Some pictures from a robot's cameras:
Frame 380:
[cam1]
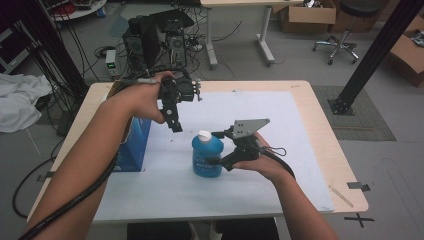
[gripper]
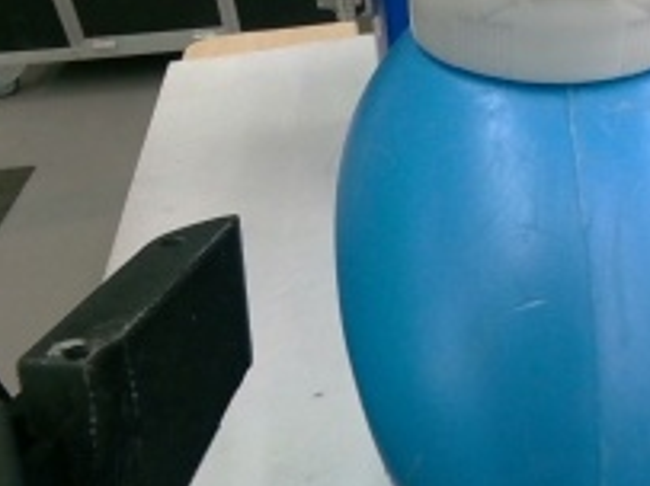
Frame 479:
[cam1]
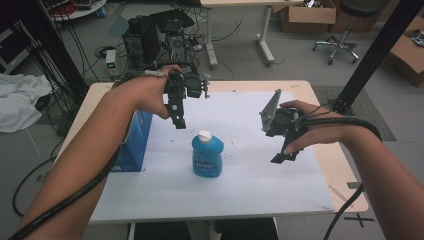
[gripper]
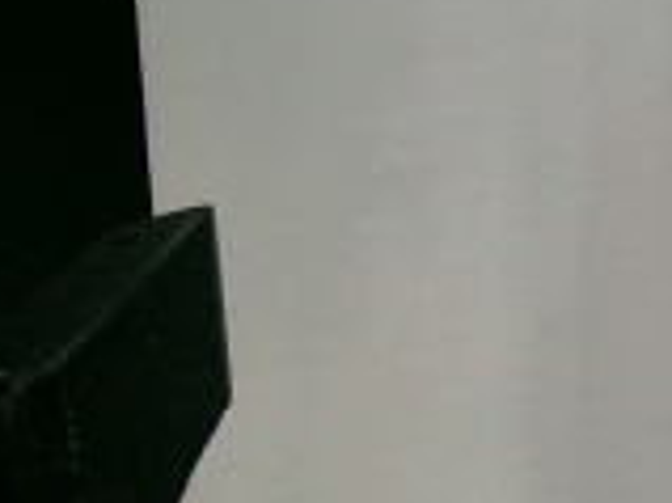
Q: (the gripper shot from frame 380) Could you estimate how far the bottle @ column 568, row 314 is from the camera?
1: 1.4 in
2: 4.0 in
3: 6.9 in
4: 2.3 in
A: 4
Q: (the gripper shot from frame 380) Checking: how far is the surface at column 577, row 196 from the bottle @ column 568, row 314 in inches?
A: 0.4 in.
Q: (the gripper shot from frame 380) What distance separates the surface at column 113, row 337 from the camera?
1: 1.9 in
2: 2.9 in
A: 2
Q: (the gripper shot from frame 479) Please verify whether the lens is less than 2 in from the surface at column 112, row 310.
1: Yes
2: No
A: 2
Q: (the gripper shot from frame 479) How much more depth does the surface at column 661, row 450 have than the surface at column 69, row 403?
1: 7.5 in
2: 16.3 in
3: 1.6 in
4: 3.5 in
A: 1
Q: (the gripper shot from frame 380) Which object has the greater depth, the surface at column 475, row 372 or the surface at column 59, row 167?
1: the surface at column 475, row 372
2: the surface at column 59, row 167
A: 2
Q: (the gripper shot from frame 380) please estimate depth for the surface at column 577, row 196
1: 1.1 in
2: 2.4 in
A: 2
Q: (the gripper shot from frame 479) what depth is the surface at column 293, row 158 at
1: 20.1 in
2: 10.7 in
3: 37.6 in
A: 2
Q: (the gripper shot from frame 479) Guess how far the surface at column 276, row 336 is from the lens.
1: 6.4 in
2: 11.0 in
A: 2
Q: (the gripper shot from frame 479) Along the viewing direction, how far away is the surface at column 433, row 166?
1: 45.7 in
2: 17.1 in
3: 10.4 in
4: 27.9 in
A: 3
